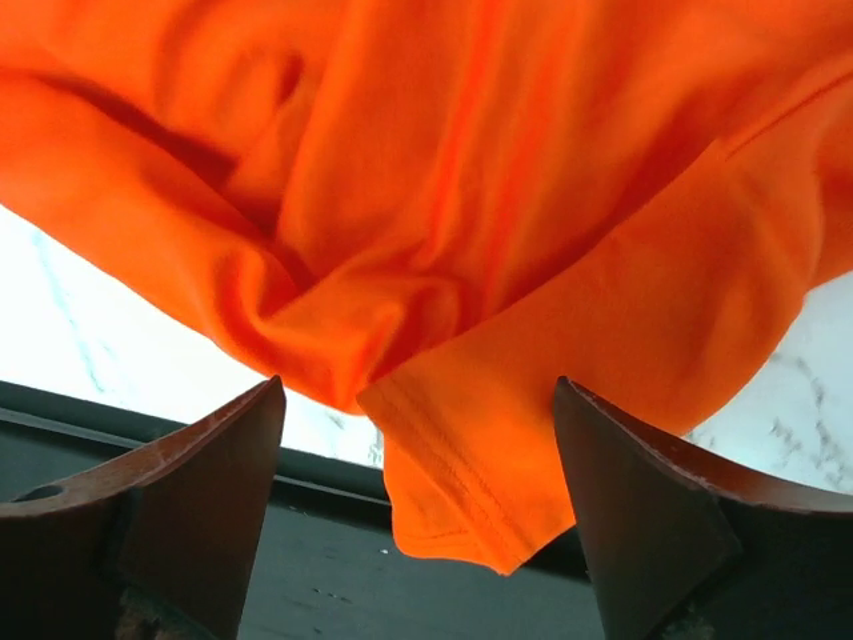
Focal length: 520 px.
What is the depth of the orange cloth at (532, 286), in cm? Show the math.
Real span: about 21.9 cm
Edges: (129, 286), (812, 286)
Span in pixels = 812 - 129 = 683 px
Distance = focal length * real span / span in pixels = 520 * 21.9 / 683 = 16.7 cm
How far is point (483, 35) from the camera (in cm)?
15.4
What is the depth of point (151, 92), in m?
0.181
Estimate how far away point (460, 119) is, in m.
0.164
